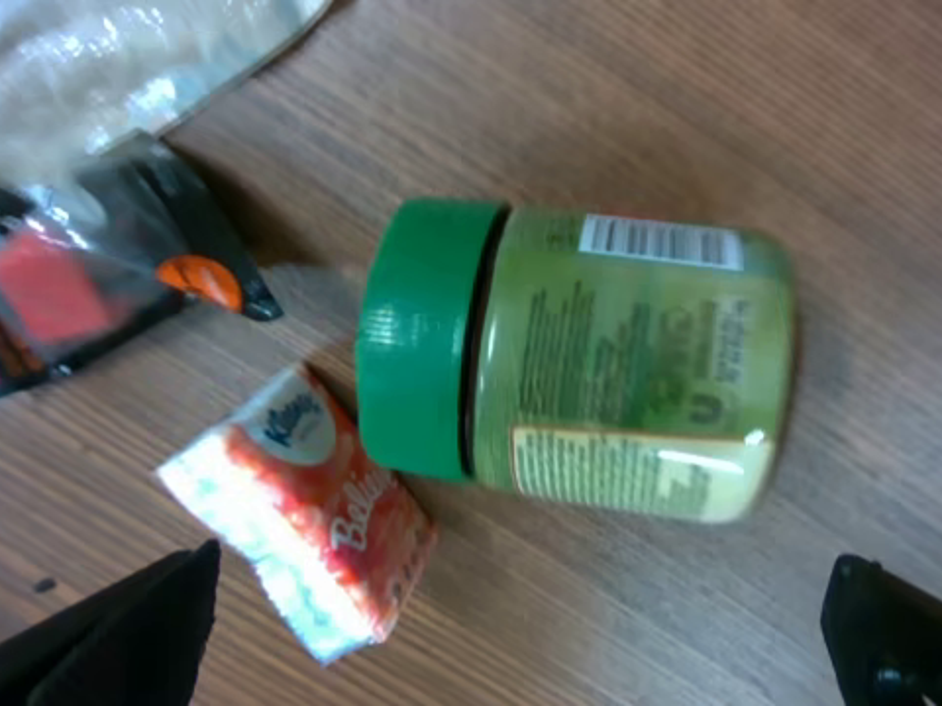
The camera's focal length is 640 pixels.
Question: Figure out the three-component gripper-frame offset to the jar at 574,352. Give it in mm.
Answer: right 10 / up 25 / forward 30

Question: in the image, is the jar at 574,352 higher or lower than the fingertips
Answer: higher

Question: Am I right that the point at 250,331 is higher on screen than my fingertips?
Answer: yes

